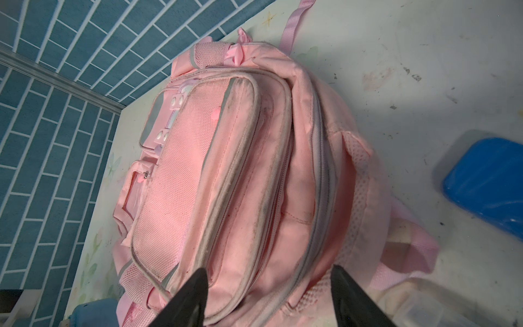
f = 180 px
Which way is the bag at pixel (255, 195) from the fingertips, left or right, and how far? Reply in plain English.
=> The side offset from the fingertips to the bag at pixel (255, 195) works out to 7 mm left.
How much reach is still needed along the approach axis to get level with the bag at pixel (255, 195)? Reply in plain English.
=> For the fingertips to be even with the bag at pixel (255, 195), the arm must advance 54 mm.
